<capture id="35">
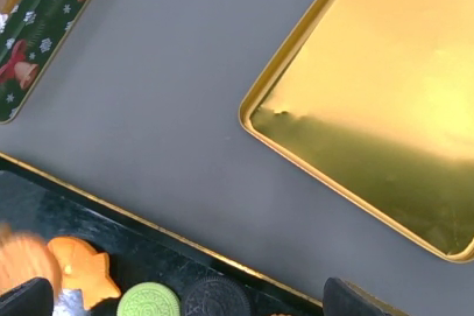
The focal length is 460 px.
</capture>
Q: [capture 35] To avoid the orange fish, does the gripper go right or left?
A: right
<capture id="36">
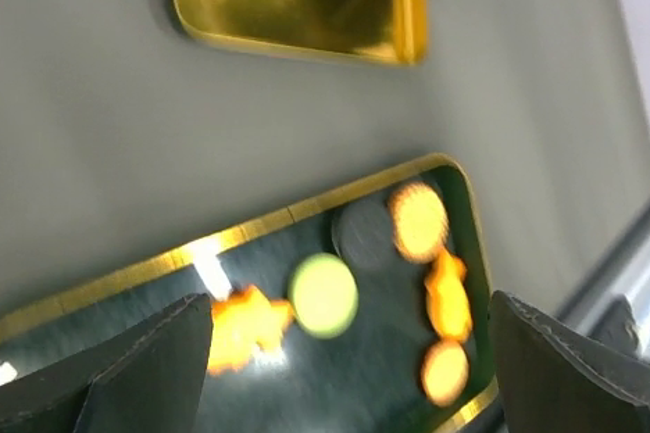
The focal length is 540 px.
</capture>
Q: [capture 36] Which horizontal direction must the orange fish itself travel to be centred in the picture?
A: left
